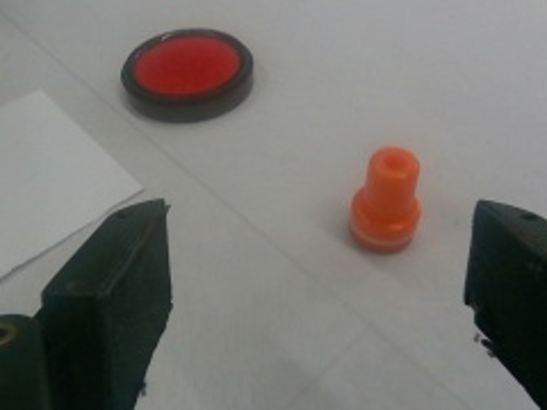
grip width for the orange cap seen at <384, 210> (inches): 0.9
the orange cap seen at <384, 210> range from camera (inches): 7.1
